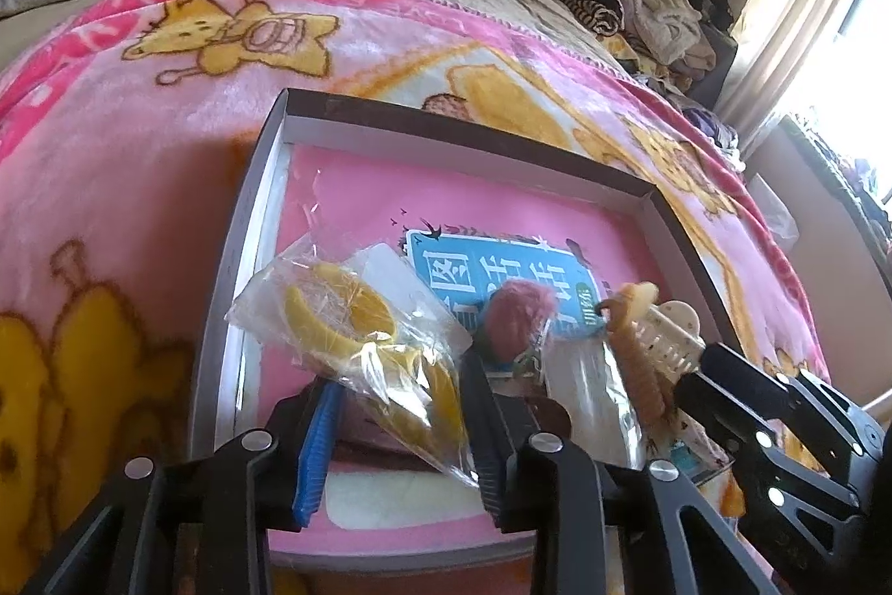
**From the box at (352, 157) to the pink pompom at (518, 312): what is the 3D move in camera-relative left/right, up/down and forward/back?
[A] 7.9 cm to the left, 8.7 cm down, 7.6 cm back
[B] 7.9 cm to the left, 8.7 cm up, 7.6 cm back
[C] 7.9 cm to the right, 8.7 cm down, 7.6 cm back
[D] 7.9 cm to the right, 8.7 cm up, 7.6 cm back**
C

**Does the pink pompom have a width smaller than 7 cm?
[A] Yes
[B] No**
A

